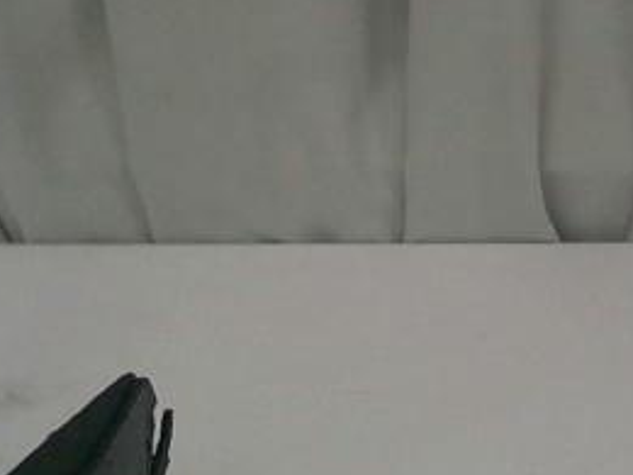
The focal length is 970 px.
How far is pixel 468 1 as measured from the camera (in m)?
0.444

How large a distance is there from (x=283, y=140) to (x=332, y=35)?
0.072 metres

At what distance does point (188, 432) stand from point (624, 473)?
200 millimetres

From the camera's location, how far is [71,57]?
1.658 ft

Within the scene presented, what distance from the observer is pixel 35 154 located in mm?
548

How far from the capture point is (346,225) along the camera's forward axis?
1.864 feet

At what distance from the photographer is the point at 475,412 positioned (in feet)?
1.517

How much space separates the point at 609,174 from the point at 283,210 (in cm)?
18.6

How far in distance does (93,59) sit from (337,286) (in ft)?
0.583

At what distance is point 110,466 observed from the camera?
9.1 centimetres

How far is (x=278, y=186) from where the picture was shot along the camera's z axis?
1.797 feet

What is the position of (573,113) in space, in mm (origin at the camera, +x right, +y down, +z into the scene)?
(136, -66, 501)

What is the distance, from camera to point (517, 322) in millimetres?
512

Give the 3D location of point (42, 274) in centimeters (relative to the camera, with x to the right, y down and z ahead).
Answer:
(-15.5, 2.0, 57.9)

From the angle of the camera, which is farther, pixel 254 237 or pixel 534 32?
pixel 254 237

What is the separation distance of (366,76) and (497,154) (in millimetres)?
85

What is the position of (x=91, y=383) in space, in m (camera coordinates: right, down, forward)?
(-0.110, 0.071, 0.502)

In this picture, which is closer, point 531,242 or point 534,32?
point 534,32

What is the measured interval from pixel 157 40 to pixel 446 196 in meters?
0.179

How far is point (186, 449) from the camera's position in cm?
46.0
